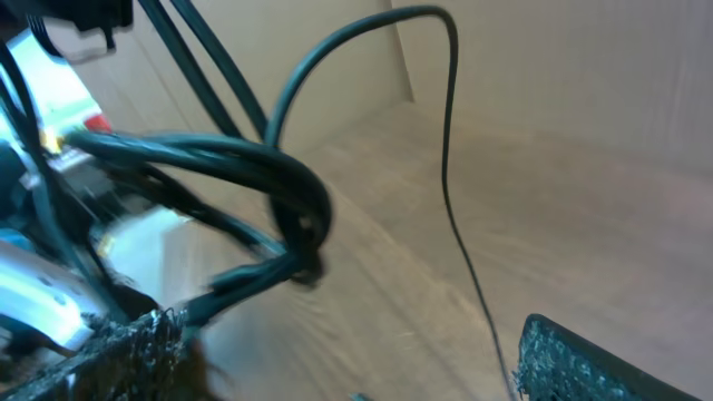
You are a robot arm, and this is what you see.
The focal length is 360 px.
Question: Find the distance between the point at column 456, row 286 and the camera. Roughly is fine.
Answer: 488 millimeters

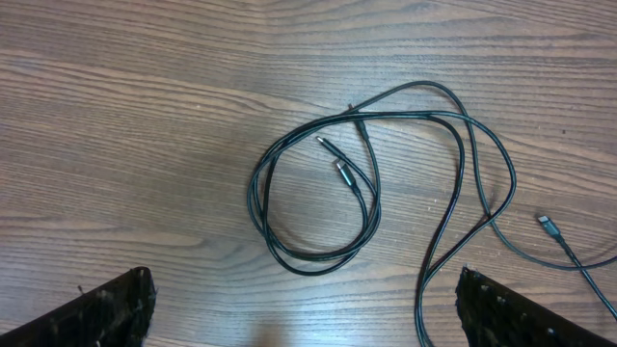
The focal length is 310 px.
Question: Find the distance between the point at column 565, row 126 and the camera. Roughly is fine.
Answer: 341 millimeters

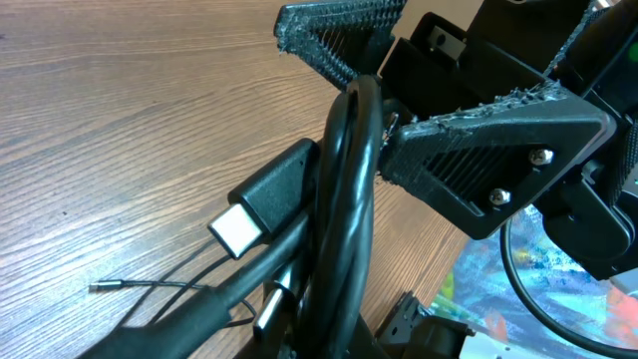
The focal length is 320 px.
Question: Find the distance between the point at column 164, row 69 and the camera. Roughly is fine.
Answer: 526 millimeters

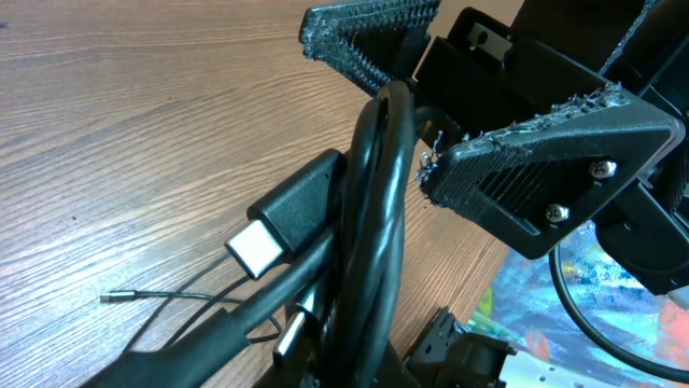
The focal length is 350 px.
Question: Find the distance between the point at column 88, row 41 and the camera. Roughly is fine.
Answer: 454 millimeters

